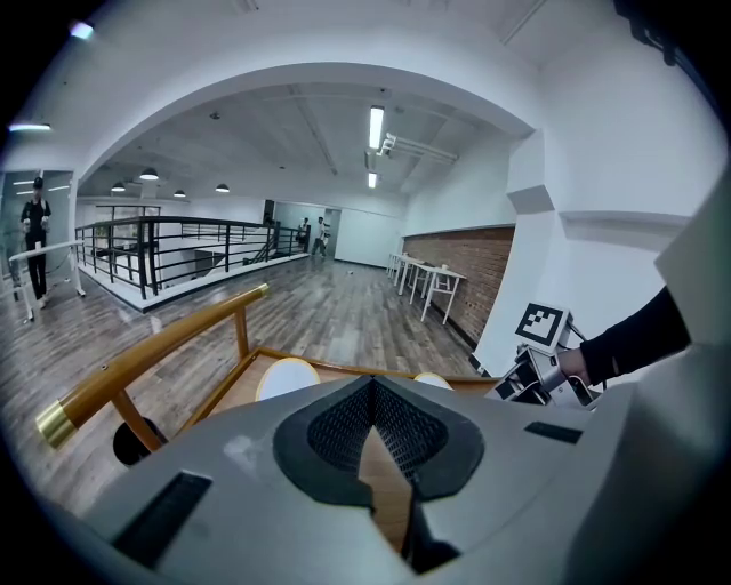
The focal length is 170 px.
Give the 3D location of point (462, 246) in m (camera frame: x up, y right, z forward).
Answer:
(0.711, 1.405, 2.439)

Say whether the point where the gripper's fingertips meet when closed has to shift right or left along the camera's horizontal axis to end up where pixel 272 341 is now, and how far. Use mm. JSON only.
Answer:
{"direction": "left", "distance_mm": 861}

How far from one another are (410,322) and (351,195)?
4.83 m

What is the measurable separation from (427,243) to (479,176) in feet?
6.83

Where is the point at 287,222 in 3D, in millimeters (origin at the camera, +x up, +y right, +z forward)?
(2409, -2842, 5374)

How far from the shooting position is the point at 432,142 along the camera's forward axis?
8.253ft

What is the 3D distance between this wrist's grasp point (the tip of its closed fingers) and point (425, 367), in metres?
1.52

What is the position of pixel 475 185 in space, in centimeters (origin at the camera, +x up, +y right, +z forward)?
(145.9, 143.5, 193.4)

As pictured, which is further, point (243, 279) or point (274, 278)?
point (274, 278)

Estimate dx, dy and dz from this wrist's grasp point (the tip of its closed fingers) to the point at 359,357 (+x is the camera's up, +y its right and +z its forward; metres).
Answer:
(-0.499, -0.103, 1.317)

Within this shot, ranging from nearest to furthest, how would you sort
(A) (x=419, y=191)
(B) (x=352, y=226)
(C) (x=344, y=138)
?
(C) (x=344, y=138)
(A) (x=419, y=191)
(B) (x=352, y=226)

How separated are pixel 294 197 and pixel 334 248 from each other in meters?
2.26

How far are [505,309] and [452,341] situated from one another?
84.9 centimetres

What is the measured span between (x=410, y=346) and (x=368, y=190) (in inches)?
210.94

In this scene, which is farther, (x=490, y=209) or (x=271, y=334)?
(x=490, y=209)

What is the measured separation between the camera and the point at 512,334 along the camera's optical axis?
44.64 inches

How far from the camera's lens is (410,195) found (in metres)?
5.43

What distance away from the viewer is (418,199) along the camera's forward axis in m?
4.59

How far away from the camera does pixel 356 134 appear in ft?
9.88

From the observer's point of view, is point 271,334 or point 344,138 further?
point 344,138

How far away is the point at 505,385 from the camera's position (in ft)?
0.59

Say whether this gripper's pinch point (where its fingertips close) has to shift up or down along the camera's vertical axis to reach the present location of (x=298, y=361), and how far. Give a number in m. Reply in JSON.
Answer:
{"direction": "down", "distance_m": 0.085}

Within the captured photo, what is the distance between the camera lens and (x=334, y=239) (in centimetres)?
557.1

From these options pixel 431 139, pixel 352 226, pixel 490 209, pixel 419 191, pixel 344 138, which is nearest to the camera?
pixel 490 209

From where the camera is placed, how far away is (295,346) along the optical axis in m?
1.37

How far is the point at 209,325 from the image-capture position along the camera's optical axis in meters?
0.19

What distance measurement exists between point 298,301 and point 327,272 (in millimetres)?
2216
